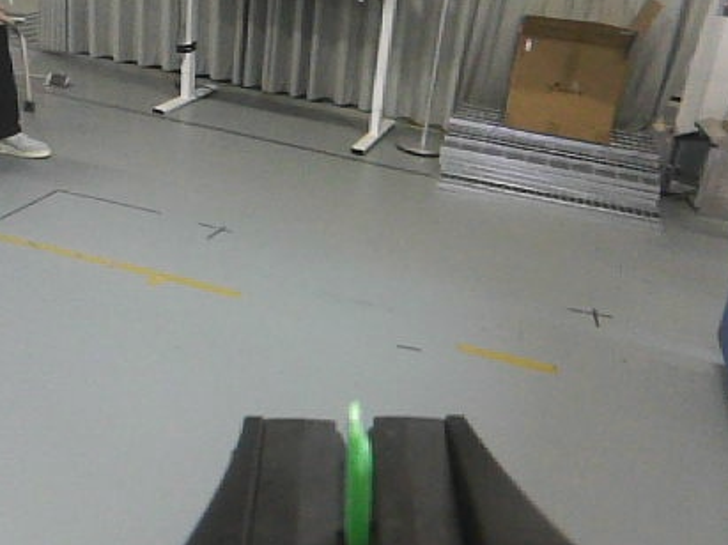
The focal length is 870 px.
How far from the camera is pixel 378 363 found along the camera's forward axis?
2.32 m

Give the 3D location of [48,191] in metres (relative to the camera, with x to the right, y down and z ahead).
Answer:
(-1.138, -0.292, 3.142)

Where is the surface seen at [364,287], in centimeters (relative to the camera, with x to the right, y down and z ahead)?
(-0.1, 4.7, 273.6)

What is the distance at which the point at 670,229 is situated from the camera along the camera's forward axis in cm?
358.4

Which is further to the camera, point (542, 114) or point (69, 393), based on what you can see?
point (542, 114)

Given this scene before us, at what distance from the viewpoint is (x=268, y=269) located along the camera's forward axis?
277.0cm

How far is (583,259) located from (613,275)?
0.14 m

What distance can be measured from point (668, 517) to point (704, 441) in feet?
1.18

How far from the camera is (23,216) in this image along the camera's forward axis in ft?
9.52

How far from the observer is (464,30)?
444.3cm

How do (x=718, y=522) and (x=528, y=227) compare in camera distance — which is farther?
(x=528, y=227)

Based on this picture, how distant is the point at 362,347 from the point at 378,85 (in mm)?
2105

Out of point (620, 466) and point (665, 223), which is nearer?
point (620, 466)

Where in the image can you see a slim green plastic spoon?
(358, 499)

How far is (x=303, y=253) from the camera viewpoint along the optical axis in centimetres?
291.7

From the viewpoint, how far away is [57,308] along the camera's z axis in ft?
7.79

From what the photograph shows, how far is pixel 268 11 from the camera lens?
4.63 meters

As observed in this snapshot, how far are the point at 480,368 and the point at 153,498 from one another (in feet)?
3.21
